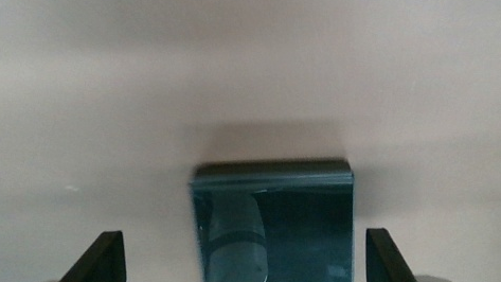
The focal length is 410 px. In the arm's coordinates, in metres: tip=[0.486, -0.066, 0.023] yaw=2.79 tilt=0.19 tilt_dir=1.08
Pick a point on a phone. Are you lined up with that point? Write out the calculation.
Phone: pixel (273, 242)
Where the gripper would land: (249, 208)
Gap right in the picture ≈ 0.011 m
Gap up in the picture ≈ -0.018 m
Picture right, in the arm's axes = (cos(yaw), sin(yaw)) = (cos(2.79), sin(2.79)) = (-0.939, 0.344)
Picture up, in the arm's axes = (-sin(yaw), cos(yaw)) = (-0.344, -0.939)
Move = gap right × picture right + gap up × picture up = 0.011 × (-0.939, 0.344) + (-0.018) × (-0.344, -0.939) = (-0.004, 0.021) m
Target = tip + move = (0.486, -0.066) + (-0.004, 0.021) = (0.482, -0.045) m
Length of the move = √((-0.004)² + 0.021²) = 0.021 m
Lined up (within 0.02 m)? 0.021 ≥ 0.02, so no
